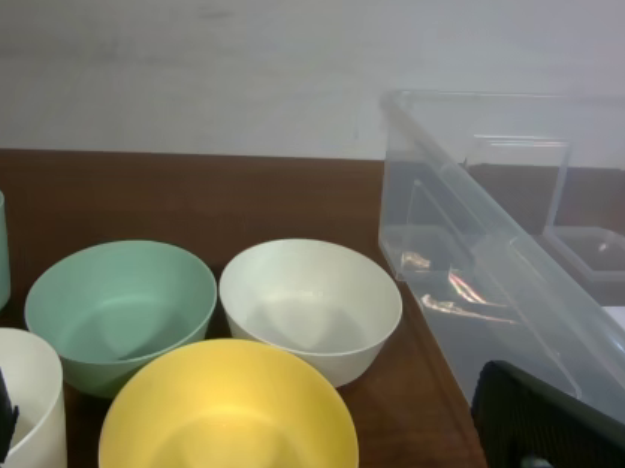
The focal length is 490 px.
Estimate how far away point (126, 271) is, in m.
0.367
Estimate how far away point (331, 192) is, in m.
0.554
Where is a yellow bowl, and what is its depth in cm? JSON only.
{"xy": [228, 417], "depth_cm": 28.3}
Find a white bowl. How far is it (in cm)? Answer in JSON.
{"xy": [311, 301], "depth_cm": 37.8}
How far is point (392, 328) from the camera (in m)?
0.303
